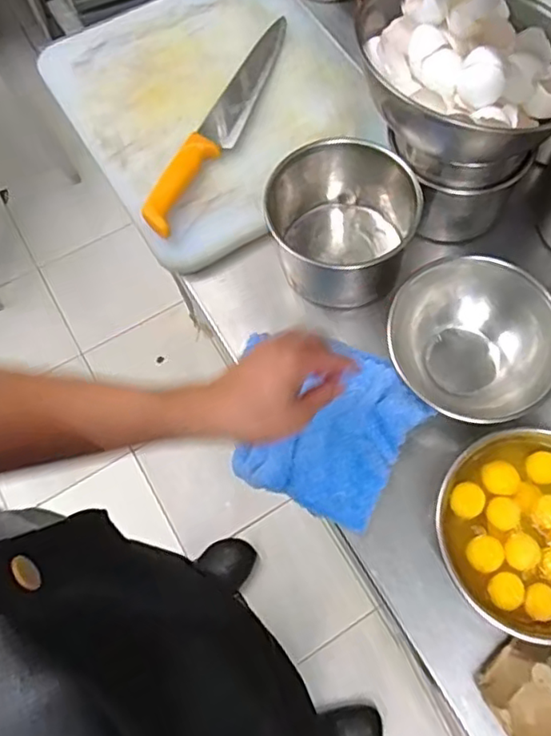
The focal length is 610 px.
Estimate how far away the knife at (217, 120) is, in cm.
72.8
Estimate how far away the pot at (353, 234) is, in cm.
65.5
